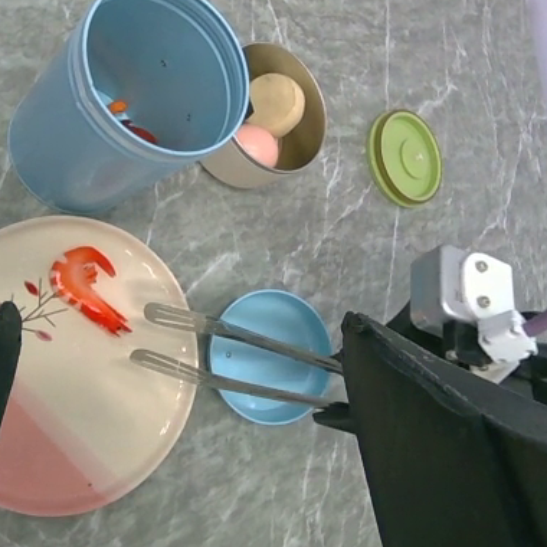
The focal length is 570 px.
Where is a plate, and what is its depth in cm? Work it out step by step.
Location: (102, 438)
Edges: (6, 226), (126, 493)
Apparent size = √((126 − 6)² + (493 − 226)²) = 293 px
True size ≈ 21.0 cm
Distance = focal length × true size ÷ apparent size = 570 × 21.0 ÷ 293 = 40.9 cm
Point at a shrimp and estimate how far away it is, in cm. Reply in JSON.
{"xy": [88, 288], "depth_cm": 41.9}
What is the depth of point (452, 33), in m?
0.76
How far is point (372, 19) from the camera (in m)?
0.67
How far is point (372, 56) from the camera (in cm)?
65.4
